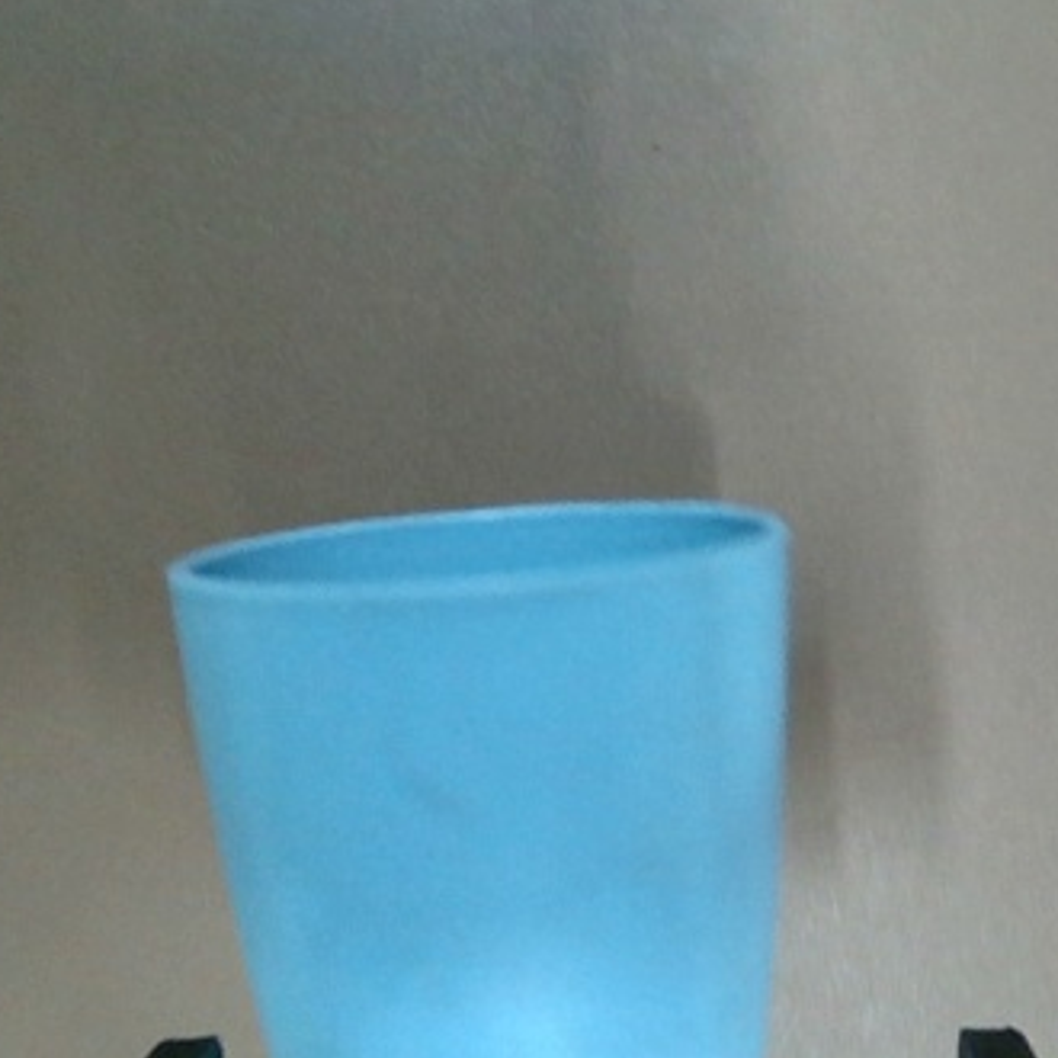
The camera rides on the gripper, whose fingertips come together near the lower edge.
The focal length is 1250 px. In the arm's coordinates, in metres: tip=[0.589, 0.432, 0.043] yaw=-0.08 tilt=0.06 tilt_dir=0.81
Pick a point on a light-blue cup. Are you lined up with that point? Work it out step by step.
Light-blue cup: at (488, 729)
Where the gripper would land: (596, 1056)
Gap right in the picture ≈ -0.009 m
Gap up in the picture ≈ 0.049 m
Picture right, in the arm's axes = (cos(yaw), sin(yaw)) = (cos(-0.08), sin(-0.08)) = (0.997, -0.080)
Picture up, in the arm's axes = (-sin(yaw), cos(yaw)) = (0.080, 0.997)
Move = gap right × picture right + gap up × picture up = -0.009 × (0.997, -0.080) + 0.049 × (0.080, 0.997) = (-0.005, 0.050) m
Target = tip + move = (0.589, 0.432) + (-0.005, 0.050) = (0.584, 0.482) m
Distance to move = √((-0.005)² + 0.050²) = 0.050 m
Lined up (within 0.02 m)? 0.050 ≥ 0.02, so no
